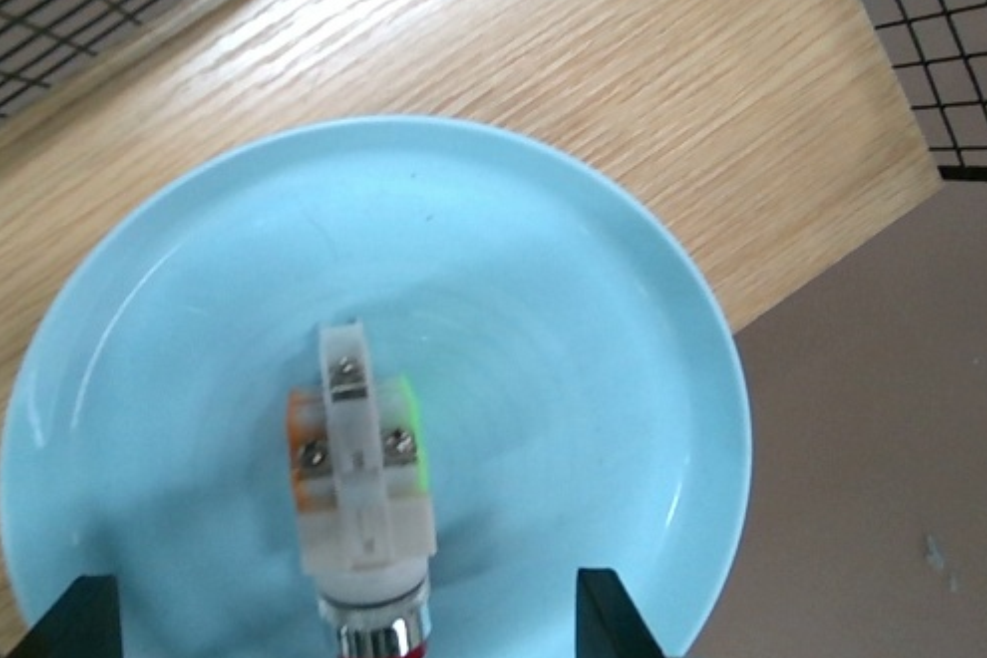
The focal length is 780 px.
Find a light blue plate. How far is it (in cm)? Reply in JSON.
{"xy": [557, 333], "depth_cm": 20.9}
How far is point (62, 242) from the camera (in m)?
0.190
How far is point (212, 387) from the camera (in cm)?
19.9
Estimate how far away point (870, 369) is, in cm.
42.0
